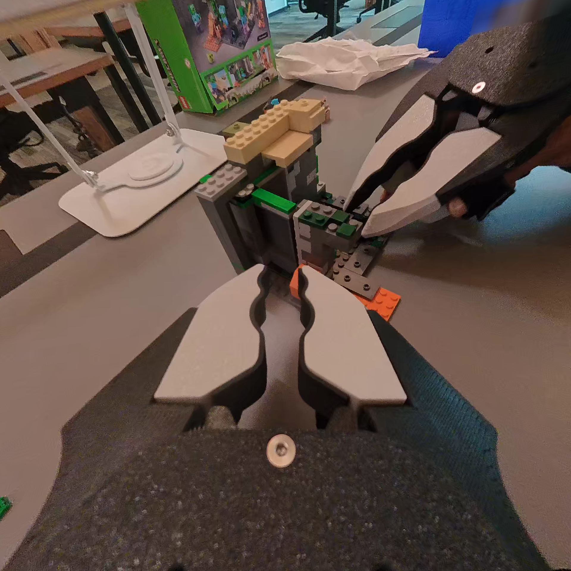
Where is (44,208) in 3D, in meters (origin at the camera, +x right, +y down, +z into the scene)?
(-0.328, -0.105, 0.326)

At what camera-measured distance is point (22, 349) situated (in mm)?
199

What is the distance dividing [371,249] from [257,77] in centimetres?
46.0

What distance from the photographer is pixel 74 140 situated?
7.709ft

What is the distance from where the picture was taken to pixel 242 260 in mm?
192

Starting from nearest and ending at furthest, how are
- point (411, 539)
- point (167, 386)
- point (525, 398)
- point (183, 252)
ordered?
1. point (411, 539)
2. point (167, 386)
3. point (525, 398)
4. point (183, 252)

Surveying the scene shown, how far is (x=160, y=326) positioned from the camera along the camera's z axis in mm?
195

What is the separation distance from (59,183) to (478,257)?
0.54 metres

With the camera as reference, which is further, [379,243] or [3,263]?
[3,263]

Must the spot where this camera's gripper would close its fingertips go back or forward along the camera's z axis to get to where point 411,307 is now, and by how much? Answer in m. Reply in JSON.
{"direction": "forward", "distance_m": 0.032}

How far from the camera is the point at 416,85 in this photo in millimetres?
174

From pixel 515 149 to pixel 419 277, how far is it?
92mm

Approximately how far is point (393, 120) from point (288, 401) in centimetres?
21.6

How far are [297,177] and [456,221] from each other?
0.15 meters

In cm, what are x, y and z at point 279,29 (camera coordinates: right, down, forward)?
(-9.0, -418.5, 391.3)

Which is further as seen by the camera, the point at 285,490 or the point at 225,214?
the point at 225,214

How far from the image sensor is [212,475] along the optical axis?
0.148 ft

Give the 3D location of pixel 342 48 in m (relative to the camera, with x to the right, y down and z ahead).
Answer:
(0.096, -0.399, 0.402)

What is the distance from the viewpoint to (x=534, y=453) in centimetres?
12.2

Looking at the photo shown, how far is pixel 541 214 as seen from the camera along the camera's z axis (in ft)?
0.68

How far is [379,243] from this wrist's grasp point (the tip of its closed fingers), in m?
0.11

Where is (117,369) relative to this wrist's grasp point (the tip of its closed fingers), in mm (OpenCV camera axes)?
(-124, 72, 35)

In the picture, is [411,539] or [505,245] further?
[505,245]

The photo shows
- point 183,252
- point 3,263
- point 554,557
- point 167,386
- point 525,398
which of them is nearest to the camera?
point 167,386

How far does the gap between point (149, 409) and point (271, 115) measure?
18.0cm

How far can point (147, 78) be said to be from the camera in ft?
9.12

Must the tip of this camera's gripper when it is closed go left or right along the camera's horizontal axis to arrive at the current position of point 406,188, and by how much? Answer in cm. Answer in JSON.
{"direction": "right", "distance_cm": 8.4}
